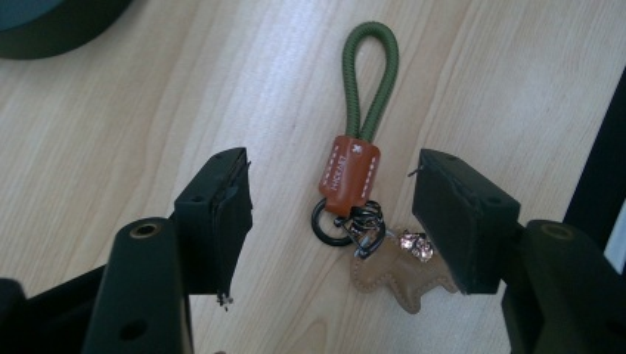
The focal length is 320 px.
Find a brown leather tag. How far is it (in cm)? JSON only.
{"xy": [346, 182], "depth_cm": 16.3}
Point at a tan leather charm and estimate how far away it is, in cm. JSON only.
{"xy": [391, 269], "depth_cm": 16.2}
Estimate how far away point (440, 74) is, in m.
0.18
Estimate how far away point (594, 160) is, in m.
0.17
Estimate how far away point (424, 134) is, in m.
0.18
